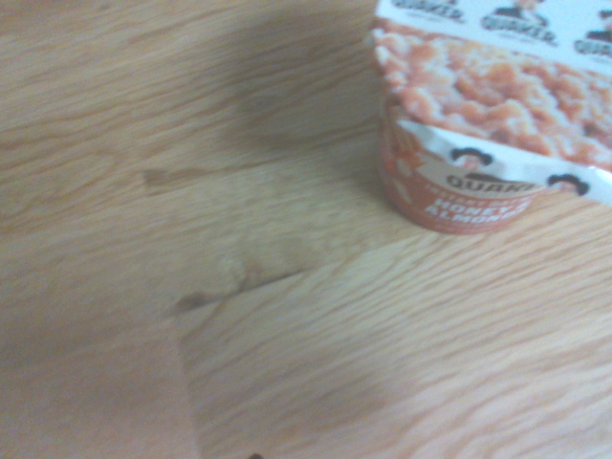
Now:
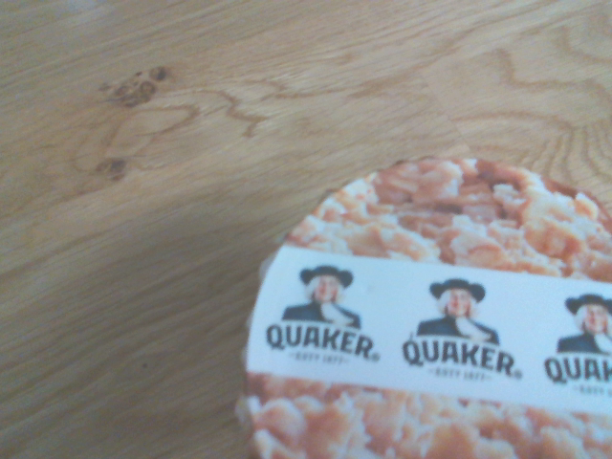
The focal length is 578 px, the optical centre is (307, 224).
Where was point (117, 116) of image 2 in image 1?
out of view
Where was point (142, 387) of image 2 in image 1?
[257, 117]
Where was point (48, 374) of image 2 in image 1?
[188, 101]
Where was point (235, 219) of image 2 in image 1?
[333, 7]
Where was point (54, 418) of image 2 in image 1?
[193, 130]
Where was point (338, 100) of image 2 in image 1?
out of view
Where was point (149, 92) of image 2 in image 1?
out of view
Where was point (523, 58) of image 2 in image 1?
out of view
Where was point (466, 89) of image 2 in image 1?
out of view
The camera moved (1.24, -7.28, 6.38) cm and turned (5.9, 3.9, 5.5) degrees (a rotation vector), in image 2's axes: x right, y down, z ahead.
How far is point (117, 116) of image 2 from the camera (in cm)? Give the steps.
Match in image 1: out of view, so can't triangulate
Depth ≈ 24.7 cm
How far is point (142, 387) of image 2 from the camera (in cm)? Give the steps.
Match in image 1: (257, 117)
Lens distortion: small
Without the rotation = (257, 117) rotated by (-5.9, -3.9, -5.5) degrees = (211, 184)
Disparity in y = 184 - 387 = -203 px
Pixels from centre = 184 - 224 = -40 px
Depth = (focal length × move down - pixels from centre × move ahead) / disparity = (578 × (-7.28) - (-40) × 6.38) / (-203) = (-4207.84 - (-255.2)) / (-203) = -3952.64 / (-203) = 19.5 cm
